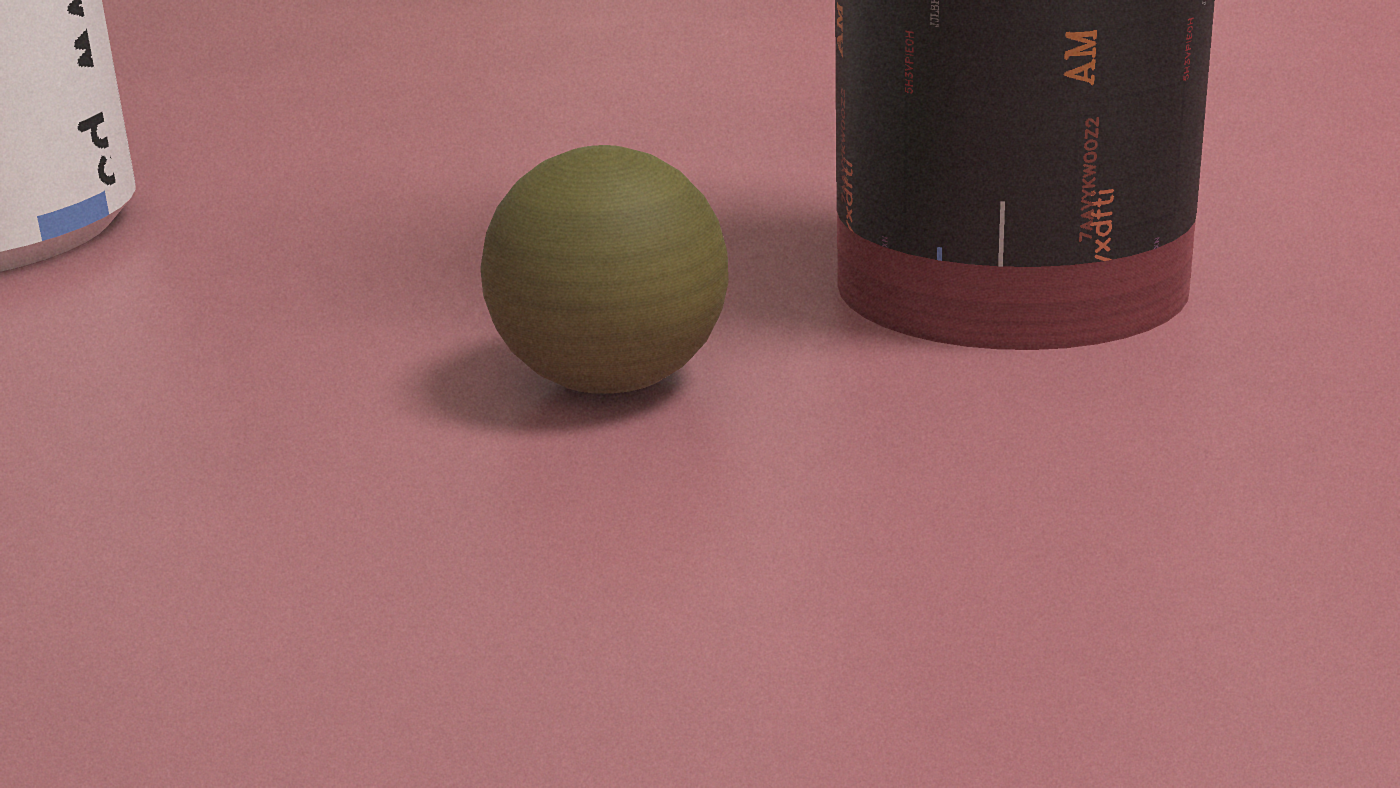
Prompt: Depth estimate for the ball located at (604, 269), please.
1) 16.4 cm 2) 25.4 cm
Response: 2

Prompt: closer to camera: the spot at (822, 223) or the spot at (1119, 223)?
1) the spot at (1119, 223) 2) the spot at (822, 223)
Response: 1

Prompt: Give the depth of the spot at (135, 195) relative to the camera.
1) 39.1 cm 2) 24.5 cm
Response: 1

